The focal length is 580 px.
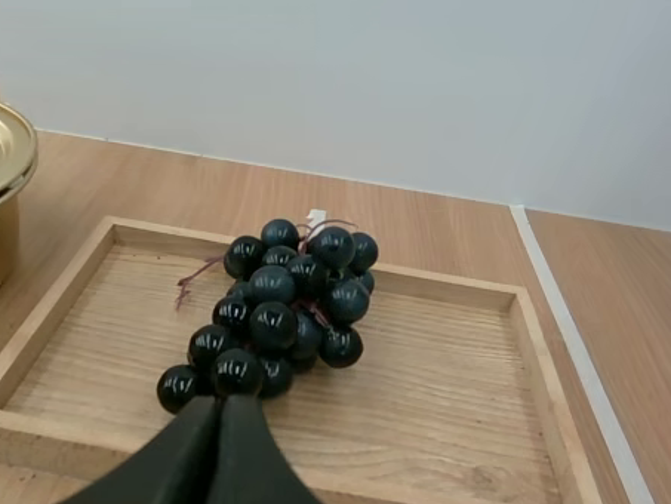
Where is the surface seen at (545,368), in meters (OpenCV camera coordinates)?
(0.107, 0.060, 0.300)

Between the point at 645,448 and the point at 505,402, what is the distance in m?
0.072

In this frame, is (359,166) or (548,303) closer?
(548,303)

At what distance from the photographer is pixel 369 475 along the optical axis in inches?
9.62

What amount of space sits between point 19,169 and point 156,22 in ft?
0.654

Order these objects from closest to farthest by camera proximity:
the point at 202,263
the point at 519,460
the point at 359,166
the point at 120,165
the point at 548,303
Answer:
the point at 519,460, the point at 202,263, the point at 548,303, the point at 120,165, the point at 359,166

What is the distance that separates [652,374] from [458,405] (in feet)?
0.441

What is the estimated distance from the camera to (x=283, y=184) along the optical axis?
0.463 metres

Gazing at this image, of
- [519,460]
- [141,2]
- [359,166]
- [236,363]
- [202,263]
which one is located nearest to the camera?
[236,363]

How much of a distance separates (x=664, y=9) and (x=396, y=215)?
226mm

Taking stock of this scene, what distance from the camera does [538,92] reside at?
0.444m

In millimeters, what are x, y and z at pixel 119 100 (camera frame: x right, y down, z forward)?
(-177, -124, 459)

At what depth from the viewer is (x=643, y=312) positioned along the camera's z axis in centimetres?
39.6

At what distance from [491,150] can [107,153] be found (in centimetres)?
31.1

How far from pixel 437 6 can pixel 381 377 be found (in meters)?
0.269

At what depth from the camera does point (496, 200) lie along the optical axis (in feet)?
1.621

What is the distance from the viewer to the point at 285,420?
25.9 centimetres

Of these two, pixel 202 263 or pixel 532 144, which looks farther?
pixel 532 144

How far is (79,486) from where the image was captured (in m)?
0.223

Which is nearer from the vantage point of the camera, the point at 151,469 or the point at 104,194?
the point at 151,469

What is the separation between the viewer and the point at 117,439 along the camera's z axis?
0.218m

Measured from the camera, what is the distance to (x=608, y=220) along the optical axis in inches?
19.66

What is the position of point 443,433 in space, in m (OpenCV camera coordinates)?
(0.050, 0.085, 0.271)
